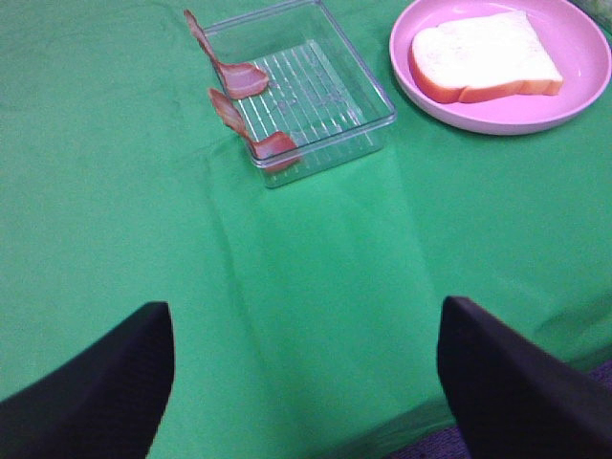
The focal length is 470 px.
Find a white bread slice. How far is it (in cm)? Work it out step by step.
Position in the image: (472, 59)
Opposite edges: (410, 64), (546, 51)
Size in the image = √((546 - 410)² + (64 - 51)²) = 137 px
True size ≈ 13.1 cm
Distance = focal length × true size / size in the image = 470 × 13.1 / 137 = 44.9 cm
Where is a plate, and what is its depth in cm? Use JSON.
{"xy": [575, 42], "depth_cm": 49.0}
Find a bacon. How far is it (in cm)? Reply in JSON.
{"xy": [245, 80], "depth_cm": 50.4}
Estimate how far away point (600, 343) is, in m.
0.36
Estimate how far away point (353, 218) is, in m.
0.41
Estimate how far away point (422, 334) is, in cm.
35.5
